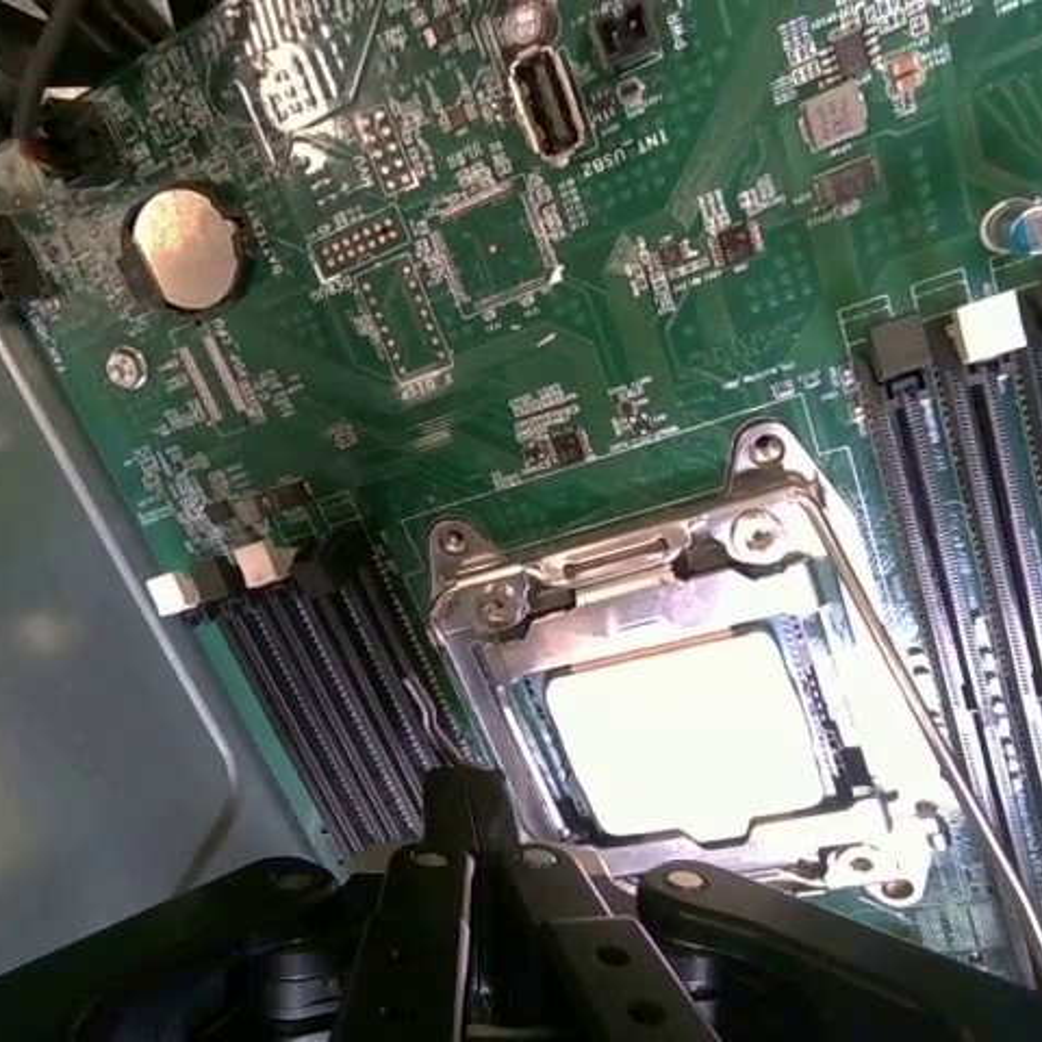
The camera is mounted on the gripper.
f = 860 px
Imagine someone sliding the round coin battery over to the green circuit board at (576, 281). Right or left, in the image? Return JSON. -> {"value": "right"}
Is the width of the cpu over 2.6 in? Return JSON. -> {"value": false}
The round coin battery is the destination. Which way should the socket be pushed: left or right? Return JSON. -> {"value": "left"}
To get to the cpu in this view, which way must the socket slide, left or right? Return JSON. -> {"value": "right"}
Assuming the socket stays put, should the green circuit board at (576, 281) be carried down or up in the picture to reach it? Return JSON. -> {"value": "down"}
